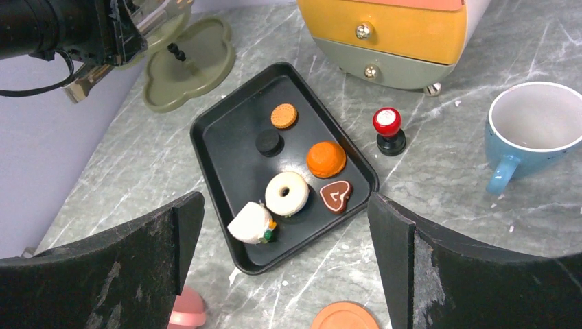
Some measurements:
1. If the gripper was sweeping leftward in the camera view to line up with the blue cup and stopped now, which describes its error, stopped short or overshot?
overshot
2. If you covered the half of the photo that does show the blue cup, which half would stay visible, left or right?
left
